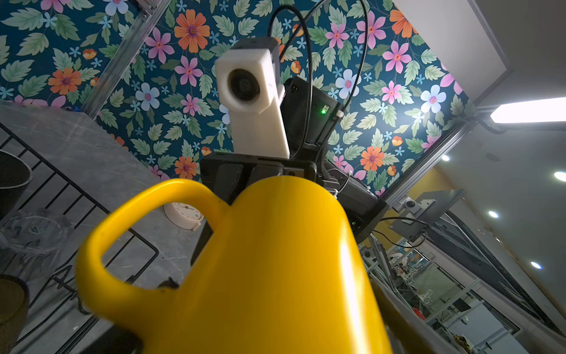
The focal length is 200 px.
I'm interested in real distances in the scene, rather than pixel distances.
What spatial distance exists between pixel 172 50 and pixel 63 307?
71.3cm

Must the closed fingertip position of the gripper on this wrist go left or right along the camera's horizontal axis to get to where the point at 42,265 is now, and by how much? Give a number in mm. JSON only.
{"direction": "left", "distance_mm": 285}

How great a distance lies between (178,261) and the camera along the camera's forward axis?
515mm

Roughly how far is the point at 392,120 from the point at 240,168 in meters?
0.756

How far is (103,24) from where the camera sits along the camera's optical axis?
0.569m

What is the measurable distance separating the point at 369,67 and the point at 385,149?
0.277 m

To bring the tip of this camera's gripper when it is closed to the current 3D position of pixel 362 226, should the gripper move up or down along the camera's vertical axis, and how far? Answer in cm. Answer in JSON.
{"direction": "down", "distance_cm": 4.8}

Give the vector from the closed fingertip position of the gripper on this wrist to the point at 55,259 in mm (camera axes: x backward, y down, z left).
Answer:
(-166, 48, 285)

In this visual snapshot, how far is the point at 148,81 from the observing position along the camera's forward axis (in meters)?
0.706

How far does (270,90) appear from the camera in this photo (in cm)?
13.5

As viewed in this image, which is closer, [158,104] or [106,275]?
[106,275]

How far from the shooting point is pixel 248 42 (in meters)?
0.135

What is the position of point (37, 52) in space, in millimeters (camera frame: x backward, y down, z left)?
(-489, -295, 580)

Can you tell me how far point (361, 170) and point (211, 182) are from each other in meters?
0.713

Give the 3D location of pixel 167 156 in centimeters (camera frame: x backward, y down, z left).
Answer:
(-76.2, -8.3, 40.0)

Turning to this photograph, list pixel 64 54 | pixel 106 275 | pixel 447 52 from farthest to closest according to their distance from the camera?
pixel 447 52
pixel 64 54
pixel 106 275

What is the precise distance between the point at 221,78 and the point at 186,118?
679 millimetres

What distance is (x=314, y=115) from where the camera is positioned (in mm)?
229

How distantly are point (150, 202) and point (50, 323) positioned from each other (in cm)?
37.4

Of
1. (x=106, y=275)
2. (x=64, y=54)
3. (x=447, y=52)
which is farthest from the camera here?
(x=447, y=52)

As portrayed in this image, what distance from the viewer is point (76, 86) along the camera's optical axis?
62.8 cm

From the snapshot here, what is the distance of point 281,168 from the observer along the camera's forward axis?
6.17 inches

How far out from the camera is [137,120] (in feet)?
2.408

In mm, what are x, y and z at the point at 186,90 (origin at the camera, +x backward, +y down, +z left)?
(-710, -300, 305)

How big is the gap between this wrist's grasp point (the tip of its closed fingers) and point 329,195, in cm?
5.4

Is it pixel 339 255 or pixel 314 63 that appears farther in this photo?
pixel 314 63

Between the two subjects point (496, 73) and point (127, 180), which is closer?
point (127, 180)
